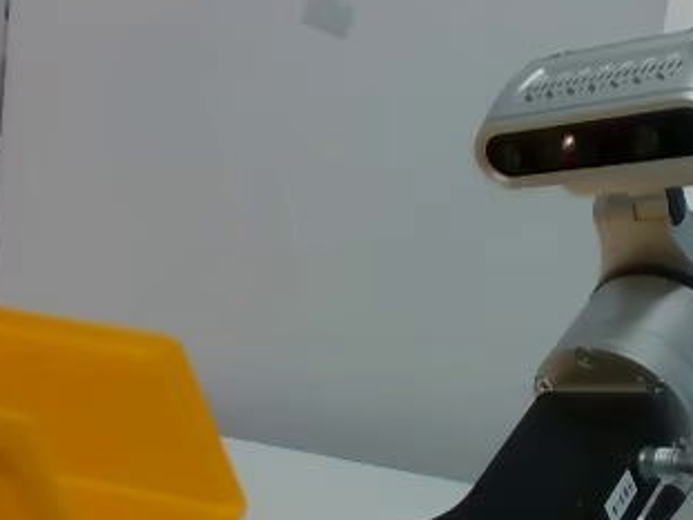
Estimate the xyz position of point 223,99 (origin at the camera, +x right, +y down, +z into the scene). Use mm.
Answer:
(-78, -101, 867)

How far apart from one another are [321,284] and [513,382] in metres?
0.14

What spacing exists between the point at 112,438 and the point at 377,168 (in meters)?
0.39

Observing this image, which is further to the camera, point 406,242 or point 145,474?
point 406,242

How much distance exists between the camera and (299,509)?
71.6 centimetres

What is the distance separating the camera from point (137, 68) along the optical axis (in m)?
0.86

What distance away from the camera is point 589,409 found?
0.44 m

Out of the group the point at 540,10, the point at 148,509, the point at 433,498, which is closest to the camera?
the point at 148,509

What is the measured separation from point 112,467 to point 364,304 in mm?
378

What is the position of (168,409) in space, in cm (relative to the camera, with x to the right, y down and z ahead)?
(-6.8, 5.7, 51.4)

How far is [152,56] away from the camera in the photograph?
864 millimetres

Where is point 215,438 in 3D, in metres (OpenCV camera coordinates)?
(-0.051, 0.069, 0.521)

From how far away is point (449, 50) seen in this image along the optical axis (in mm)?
861

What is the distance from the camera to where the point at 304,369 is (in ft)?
2.90

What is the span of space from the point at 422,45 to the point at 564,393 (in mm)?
445

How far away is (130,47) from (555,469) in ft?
1.75

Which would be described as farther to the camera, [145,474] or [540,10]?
[540,10]

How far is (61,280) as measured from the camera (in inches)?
34.69

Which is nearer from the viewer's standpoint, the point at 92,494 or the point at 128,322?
the point at 92,494

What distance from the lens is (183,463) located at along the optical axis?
1.692ft

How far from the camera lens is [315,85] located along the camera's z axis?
86.5 centimetres

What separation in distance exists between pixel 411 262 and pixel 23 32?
0.929 ft

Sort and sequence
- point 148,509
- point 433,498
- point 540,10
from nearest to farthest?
point 148,509 < point 433,498 < point 540,10
